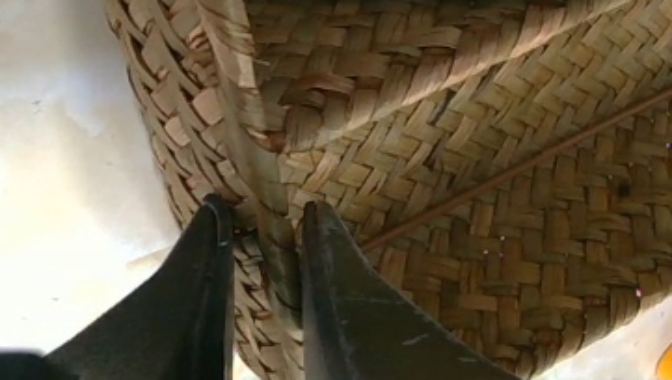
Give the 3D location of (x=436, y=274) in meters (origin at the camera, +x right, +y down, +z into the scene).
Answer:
(0.025, 0.021, 0.211)

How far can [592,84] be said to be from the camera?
234 mm

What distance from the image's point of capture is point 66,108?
0.164 metres

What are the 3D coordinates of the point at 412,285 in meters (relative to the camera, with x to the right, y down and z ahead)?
(0.019, 0.024, 0.209)

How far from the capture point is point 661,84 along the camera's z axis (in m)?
0.252

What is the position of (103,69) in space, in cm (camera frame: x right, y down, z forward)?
(-4.9, -2.5, 16.3)

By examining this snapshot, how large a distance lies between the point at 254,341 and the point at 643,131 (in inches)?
5.50

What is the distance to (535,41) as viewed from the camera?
5.11 inches

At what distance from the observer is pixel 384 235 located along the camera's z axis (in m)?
0.219

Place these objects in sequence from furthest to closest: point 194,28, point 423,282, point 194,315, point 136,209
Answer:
1. point 423,282
2. point 136,209
3. point 194,28
4. point 194,315

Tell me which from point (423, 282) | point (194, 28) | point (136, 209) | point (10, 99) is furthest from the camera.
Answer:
point (423, 282)

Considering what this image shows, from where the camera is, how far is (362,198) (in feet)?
0.680

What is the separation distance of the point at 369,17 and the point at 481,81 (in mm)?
83

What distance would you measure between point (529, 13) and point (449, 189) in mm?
101

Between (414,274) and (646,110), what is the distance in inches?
3.67

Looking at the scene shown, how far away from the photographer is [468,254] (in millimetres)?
215

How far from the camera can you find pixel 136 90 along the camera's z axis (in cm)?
15.5

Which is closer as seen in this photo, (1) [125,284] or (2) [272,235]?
(2) [272,235]

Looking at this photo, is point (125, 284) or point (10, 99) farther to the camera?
point (125, 284)

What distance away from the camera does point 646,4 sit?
227 millimetres

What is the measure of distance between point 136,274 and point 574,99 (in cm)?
13.0

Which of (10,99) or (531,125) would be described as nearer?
(10,99)

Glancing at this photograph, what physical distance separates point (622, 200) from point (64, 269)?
148 mm
